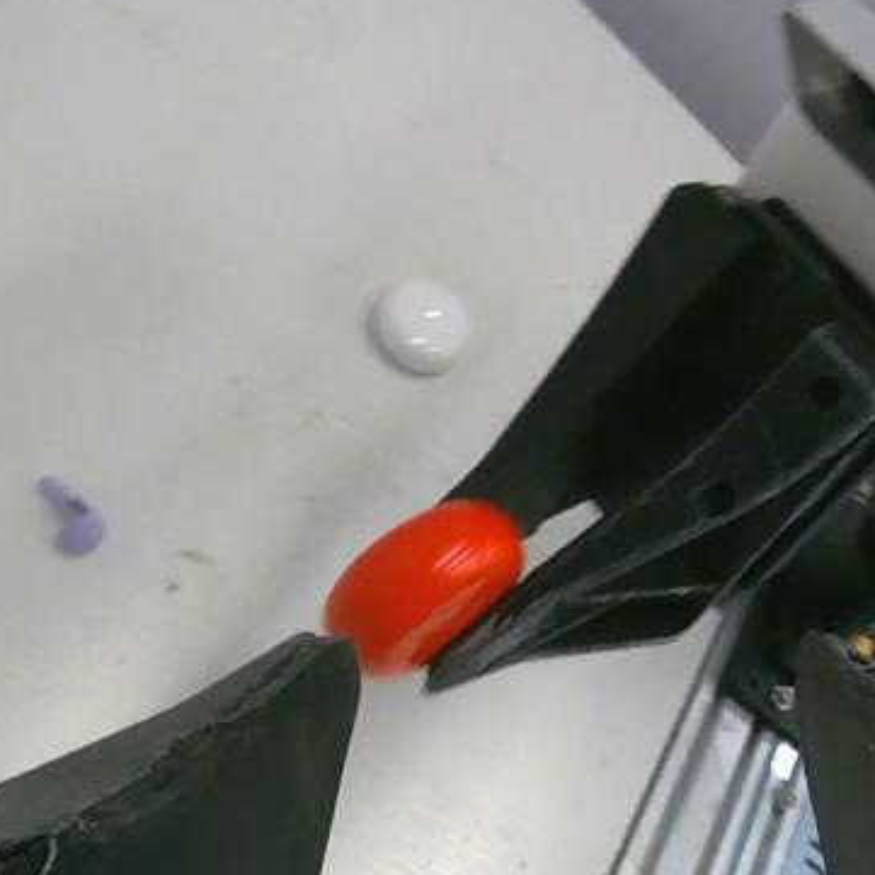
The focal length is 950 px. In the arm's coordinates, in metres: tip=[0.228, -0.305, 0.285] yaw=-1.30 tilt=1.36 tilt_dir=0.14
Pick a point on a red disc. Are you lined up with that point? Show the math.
Red disc: pixel (439, 570)
Where the gripper would land if it went straight down: (201, 844)
Error right in the picture ≈ -0.001 m
Error up in the picture ≈ 0.034 m
Picture right, in the arm's axes = (cos(yaw), sin(yaw)) = (cos(-1.30), sin(-1.30)) = (0.267, -0.964)
Picture up, in the arm's axes = (-sin(yaw), cos(yaw)) = (0.964, 0.267)
Move = error right × picture right + error up × picture up = -0.001 × (0.267, -0.964) + 0.034 × (0.964, 0.267) = (0.033, 0.010) m
Goal = tip + move = (0.228, -0.305) + (0.033, 0.010) = (0.261, -0.295) m
Length of the move = √(0.033² + 0.010²) = 0.034 m
Lined up (within 0.02 m)? 0.034 ≥ 0.02, so no
